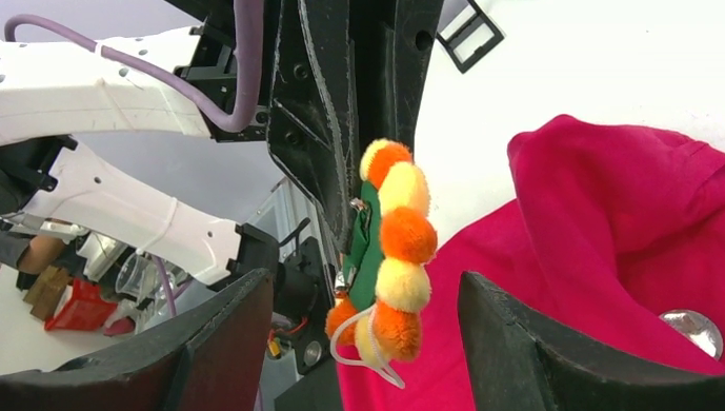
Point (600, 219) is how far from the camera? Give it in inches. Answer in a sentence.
The distance from the camera to point (600, 219) is 12.1 in.
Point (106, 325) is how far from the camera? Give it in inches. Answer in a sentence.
The distance from the camera to point (106, 325) is 97.7 in.
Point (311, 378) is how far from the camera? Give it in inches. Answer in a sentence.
The distance from the camera to point (311, 378) is 21.5 in.
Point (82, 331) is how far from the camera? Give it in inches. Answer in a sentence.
The distance from the camera to point (82, 331) is 97.7 in.
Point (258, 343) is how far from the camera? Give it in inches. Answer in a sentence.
The distance from the camera to point (258, 343) is 5.0 in.
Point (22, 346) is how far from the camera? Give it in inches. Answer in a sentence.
The distance from the camera to point (22, 346) is 90.3 in.
